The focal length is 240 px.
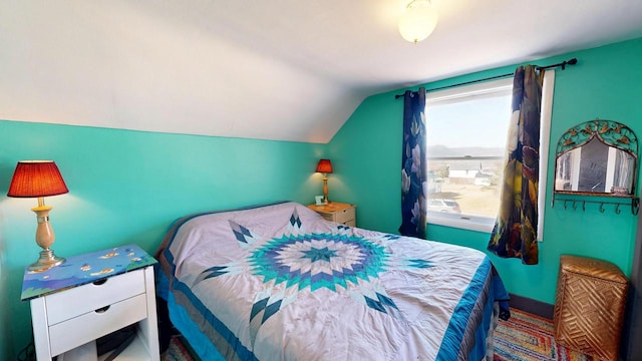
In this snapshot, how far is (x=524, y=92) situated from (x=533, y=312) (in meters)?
1.95

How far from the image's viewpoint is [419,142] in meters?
2.60

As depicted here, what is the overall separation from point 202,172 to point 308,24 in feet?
5.41

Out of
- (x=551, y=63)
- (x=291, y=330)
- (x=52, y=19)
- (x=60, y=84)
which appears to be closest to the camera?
(x=291, y=330)

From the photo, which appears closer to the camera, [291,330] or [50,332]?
[291,330]

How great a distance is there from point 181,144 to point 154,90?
21.5 inches

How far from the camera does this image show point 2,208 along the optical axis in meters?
1.42

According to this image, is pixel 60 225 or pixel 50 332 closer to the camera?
pixel 50 332

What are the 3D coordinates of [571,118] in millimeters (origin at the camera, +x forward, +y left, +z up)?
(1908, -2032, 501)

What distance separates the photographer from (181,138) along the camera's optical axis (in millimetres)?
2166

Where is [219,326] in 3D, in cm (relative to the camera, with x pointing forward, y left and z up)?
(121, 53, -75)

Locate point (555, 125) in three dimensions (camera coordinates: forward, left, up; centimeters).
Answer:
(197, -196, 46)

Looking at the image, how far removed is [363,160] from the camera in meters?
3.18

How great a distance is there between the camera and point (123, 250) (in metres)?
1.72

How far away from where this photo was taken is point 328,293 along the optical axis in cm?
127

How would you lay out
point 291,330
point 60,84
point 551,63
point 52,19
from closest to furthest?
point 291,330, point 52,19, point 60,84, point 551,63

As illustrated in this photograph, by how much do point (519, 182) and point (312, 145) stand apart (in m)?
2.36

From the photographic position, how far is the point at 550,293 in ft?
6.72

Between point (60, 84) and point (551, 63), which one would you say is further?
point (551, 63)

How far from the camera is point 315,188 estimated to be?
351 centimetres

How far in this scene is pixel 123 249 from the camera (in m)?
1.74

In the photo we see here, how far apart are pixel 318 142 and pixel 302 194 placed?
808 mm

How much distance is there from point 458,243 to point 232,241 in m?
2.29
